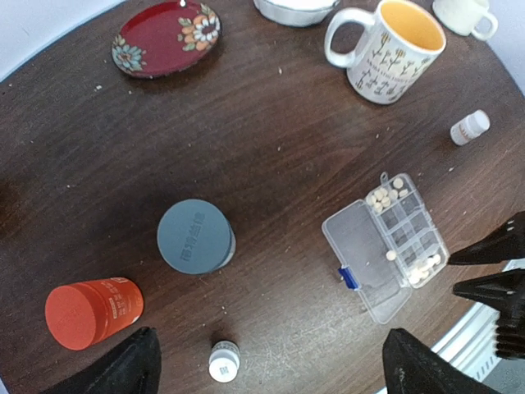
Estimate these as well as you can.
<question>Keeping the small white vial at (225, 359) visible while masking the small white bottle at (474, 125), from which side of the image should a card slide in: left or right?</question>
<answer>right</answer>
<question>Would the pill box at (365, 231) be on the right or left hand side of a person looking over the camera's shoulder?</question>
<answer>right</answer>
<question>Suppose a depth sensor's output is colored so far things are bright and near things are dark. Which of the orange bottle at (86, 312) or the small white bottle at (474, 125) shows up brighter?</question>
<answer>the small white bottle</answer>
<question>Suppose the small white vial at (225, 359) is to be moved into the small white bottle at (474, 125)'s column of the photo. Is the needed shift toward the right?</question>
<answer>yes</answer>
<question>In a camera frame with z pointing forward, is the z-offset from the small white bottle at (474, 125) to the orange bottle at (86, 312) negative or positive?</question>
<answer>negative</answer>
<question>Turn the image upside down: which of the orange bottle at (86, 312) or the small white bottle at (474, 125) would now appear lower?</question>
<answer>the small white bottle</answer>
